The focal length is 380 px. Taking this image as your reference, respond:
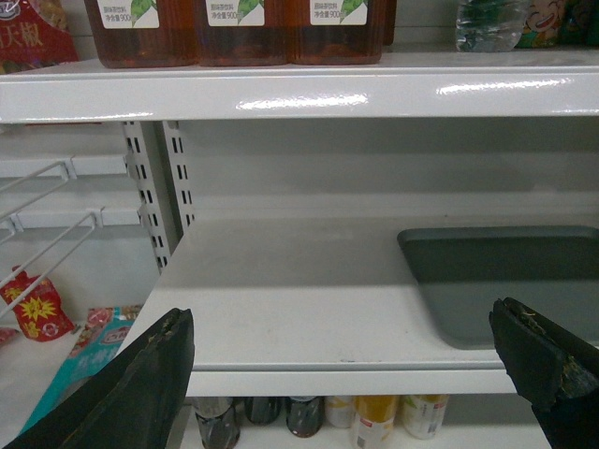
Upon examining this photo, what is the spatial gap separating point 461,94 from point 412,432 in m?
0.566

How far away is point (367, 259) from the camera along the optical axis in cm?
57.5

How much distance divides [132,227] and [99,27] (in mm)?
456

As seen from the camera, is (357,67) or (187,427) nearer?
(357,67)

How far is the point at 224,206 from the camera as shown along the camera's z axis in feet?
2.216

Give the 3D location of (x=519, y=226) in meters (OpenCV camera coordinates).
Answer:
(0.356, -0.010, 0.637)

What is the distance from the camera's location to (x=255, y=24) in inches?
10.75

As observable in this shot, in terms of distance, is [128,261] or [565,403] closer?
[565,403]

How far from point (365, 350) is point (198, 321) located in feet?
0.672

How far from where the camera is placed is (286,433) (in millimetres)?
632

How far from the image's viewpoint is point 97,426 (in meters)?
0.064

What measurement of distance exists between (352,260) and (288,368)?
0.708 feet

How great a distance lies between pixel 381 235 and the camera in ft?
2.075

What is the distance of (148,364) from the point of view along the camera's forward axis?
0.078 meters

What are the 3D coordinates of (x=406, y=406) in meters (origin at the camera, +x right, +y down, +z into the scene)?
(0.155, 0.277, 0.599)

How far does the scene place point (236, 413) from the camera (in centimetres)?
59.4

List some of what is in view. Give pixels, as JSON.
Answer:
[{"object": "tray", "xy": [515, 282]}]

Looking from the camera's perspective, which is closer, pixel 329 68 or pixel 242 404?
pixel 329 68
